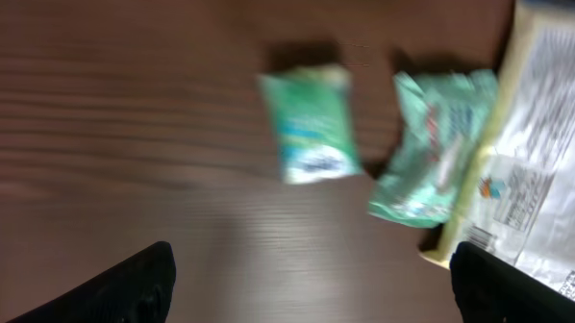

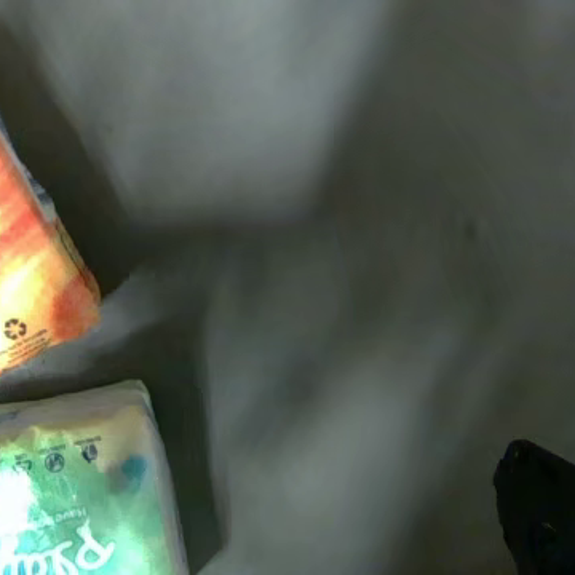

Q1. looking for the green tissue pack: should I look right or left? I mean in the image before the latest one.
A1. right

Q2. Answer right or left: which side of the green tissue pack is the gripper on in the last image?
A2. right

